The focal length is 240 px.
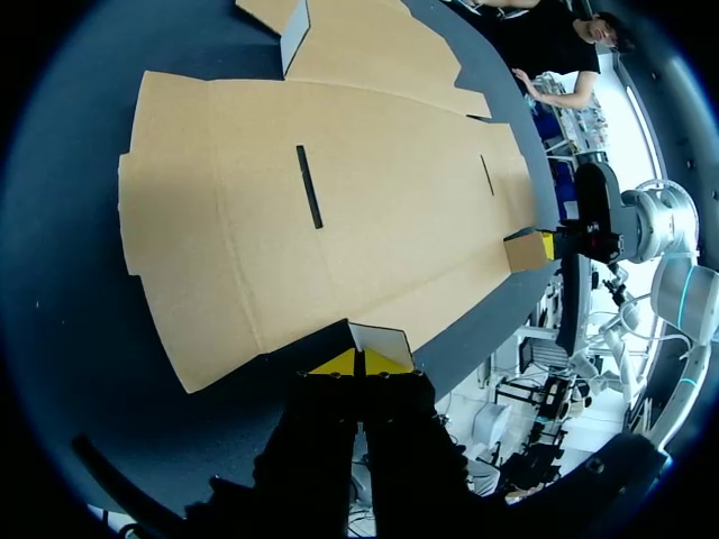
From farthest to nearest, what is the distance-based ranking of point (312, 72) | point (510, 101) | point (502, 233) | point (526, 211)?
point (510, 101), point (526, 211), point (502, 233), point (312, 72)

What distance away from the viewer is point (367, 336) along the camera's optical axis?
10.6 cm

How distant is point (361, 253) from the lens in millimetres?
123

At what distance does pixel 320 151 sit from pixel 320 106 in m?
0.031

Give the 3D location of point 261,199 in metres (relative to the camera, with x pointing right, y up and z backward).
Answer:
(-0.044, 0.029, -0.095)

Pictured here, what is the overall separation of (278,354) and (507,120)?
16.98 inches

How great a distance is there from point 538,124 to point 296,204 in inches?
177.81

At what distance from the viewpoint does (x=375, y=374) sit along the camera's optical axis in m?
0.083

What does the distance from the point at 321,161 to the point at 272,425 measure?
0.451 ft

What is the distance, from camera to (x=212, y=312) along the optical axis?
0.083 metres

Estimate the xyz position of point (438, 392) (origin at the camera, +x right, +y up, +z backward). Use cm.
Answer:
(6.1, -10.3, -16.3)

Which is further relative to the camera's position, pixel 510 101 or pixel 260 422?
pixel 510 101

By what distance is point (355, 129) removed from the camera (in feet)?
0.405

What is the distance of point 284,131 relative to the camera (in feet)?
0.330

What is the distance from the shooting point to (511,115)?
0.308m

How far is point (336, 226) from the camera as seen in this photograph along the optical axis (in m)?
0.116

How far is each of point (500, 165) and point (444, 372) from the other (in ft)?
0.768

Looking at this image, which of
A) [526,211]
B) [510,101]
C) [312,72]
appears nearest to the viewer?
[312,72]

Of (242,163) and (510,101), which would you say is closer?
(242,163)

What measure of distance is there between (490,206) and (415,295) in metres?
0.136

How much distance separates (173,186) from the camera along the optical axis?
2.91 inches

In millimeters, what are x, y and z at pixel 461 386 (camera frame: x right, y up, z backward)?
(724, -896, -1455)

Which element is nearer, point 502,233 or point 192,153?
point 192,153
